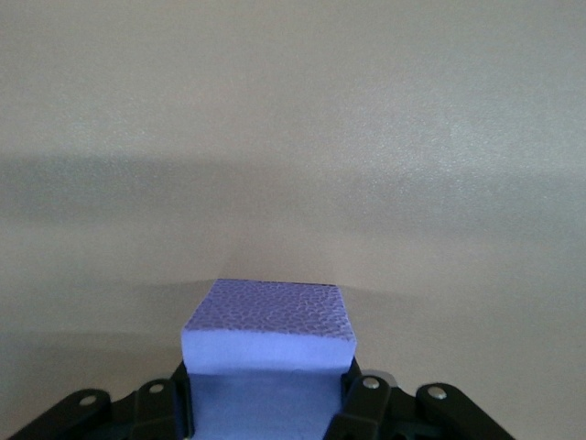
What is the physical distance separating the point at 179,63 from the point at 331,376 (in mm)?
146

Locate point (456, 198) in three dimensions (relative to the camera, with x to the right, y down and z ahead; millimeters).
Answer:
(79, -11, 174)

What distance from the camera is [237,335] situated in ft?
0.375

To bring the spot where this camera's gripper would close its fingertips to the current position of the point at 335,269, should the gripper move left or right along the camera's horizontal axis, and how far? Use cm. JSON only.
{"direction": "right", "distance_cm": 3.1}

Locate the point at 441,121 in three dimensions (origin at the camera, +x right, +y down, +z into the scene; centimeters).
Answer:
(7.0, -4.8, 16.8)

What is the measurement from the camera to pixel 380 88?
0.542ft

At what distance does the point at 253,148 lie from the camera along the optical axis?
16.7 cm

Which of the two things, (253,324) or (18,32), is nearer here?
(253,324)

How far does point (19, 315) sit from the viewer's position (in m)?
0.174

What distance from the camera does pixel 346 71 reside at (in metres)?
0.164

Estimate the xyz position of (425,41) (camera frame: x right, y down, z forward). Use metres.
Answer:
(0.060, -0.083, 0.163)

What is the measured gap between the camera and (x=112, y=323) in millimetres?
175

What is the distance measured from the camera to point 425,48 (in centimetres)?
16.3

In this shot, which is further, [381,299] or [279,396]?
[381,299]

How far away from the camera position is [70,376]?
0.587ft

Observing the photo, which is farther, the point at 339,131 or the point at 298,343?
the point at 339,131

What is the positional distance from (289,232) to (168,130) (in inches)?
2.93

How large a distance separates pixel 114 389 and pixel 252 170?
0.433ft

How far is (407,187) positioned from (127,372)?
0.552 feet

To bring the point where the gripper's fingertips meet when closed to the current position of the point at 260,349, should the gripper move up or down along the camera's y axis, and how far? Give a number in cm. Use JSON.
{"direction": "up", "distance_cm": 1.8}

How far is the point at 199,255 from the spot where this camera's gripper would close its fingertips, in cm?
5.7

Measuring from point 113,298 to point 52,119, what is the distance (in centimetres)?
8.9

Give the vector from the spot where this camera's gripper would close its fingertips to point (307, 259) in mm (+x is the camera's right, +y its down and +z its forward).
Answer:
(17, -41, 12)

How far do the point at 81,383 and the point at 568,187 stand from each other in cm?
26.5

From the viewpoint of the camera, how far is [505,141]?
171mm
